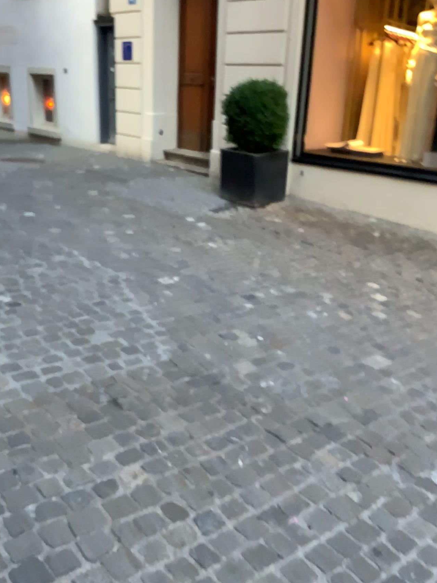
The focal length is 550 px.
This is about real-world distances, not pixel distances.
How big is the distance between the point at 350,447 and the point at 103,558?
1125 millimetres

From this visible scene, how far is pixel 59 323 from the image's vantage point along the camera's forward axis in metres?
3.06

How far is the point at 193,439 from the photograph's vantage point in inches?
87.6

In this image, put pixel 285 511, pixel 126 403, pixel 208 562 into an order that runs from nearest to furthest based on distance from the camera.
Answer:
pixel 208 562 → pixel 285 511 → pixel 126 403

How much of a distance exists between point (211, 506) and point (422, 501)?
0.78 m

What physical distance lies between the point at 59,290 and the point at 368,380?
1947 millimetres

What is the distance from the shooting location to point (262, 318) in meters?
3.53

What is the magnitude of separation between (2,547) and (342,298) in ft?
9.89

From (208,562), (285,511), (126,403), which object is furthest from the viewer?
(126,403)

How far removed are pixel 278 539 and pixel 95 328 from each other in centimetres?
164

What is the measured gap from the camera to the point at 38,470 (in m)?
1.92

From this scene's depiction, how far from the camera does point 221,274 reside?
4.21 metres

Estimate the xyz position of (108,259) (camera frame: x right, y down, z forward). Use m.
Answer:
(-0.84, -0.24, 4.22)

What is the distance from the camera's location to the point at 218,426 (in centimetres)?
233

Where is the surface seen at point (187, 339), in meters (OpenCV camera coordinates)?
(-0.17, 0.27, 3.11)

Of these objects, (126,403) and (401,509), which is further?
(126,403)

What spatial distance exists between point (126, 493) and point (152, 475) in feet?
0.43

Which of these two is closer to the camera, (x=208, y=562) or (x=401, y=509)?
(x=208, y=562)

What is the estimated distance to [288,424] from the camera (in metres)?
2.42

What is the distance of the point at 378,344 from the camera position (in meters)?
3.39

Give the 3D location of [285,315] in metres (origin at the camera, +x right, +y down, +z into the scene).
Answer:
(0.44, 0.16, 3.62)

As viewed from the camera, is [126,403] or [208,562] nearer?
[208,562]

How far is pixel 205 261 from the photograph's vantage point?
14.6ft
